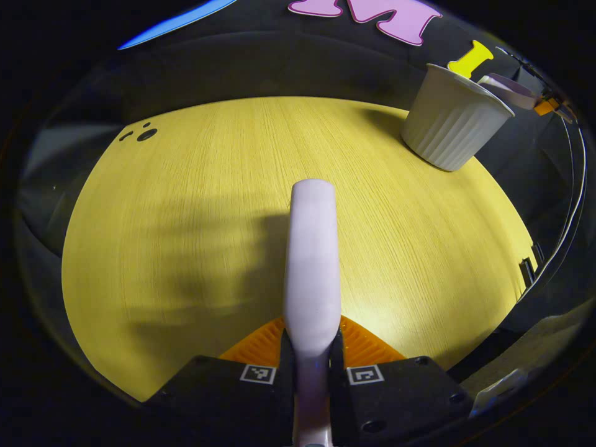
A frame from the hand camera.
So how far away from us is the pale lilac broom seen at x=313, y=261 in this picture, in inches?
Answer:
About 5 in.
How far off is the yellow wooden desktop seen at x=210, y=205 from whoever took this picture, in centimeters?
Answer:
That's 25 cm.
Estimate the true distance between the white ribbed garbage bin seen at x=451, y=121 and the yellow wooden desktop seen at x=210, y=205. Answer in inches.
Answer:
I get 19 in.
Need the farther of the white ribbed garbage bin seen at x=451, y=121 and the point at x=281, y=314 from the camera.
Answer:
That would be the white ribbed garbage bin seen at x=451, y=121.
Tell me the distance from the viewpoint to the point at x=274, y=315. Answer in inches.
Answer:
Around 8 in.
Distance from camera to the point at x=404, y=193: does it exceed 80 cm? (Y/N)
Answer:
N
